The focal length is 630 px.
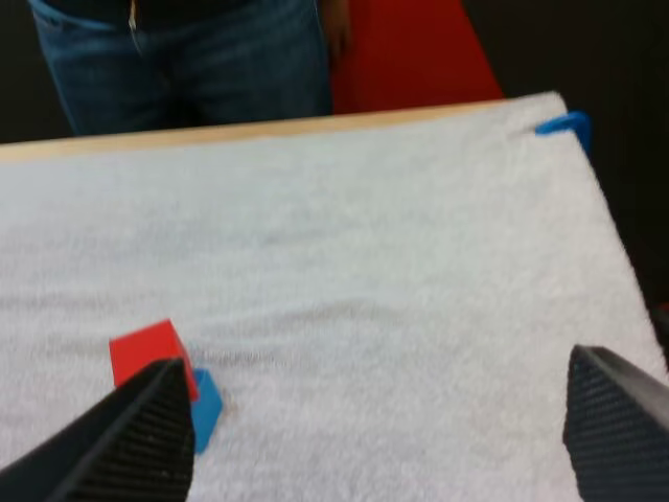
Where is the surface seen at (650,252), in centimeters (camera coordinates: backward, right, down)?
(-114.3, 54.9, -1.5)

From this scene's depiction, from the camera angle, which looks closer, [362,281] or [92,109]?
[362,281]

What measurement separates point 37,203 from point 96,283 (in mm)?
173

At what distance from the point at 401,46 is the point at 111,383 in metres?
0.676

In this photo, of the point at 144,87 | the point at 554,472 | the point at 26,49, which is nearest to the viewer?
the point at 554,472

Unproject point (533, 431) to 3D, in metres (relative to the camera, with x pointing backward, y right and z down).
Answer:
(-0.386, 0.115, 0.103)

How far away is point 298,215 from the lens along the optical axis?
0.588 metres

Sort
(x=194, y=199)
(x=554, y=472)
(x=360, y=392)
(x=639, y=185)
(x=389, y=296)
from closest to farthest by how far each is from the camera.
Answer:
(x=554, y=472), (x=360, y=392), (x=389, y=296), (x=194, y=199), (x=639, y=185)

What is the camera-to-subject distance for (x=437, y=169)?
2.014 ft

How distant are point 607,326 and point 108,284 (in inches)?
15.67

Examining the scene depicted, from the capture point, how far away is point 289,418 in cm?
41.7

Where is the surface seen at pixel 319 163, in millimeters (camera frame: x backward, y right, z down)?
(-652, -23, -100)

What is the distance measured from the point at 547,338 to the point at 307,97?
0.508 meters

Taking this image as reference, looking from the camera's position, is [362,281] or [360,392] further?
[362,281]

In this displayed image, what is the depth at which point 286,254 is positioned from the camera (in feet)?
1.796

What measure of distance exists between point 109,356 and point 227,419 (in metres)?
0.121

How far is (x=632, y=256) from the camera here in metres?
1.147

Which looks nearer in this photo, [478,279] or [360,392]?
[360,392]

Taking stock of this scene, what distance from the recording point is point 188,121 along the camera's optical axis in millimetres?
851

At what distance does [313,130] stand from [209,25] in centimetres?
17.9

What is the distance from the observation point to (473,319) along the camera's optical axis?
0.461 metres

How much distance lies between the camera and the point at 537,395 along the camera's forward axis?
404mm

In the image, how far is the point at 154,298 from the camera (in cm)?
52.6
